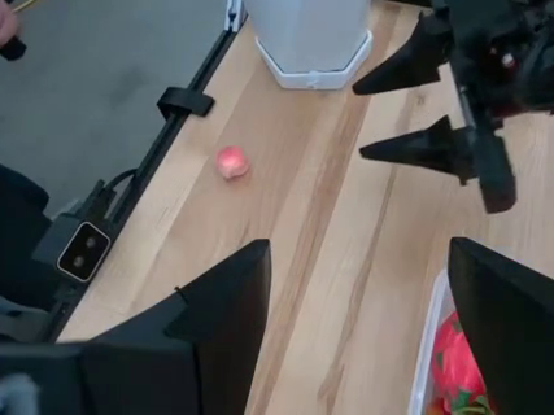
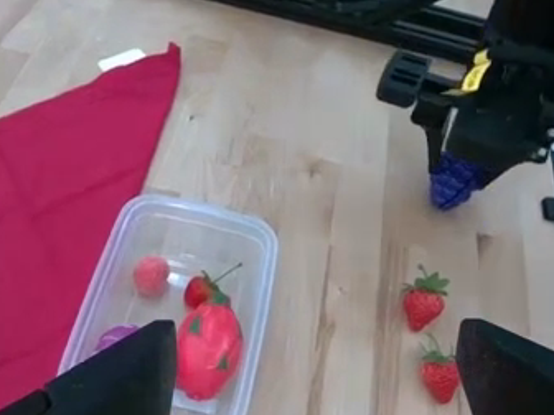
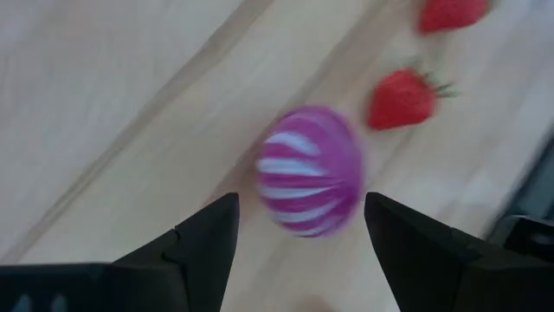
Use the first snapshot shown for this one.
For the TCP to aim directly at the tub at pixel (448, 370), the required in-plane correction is seventy-seven millimetres to the right and one hundred sixty-two millimetres down.
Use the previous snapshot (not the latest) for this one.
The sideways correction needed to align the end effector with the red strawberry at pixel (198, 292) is sixty-seven millimetres to the left.
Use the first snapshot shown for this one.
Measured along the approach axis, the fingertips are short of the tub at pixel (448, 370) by one hundred twenty-six millimetres.
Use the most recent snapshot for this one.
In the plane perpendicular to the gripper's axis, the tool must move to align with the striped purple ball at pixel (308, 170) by one millimetre to the right and sixteen millimetres up.
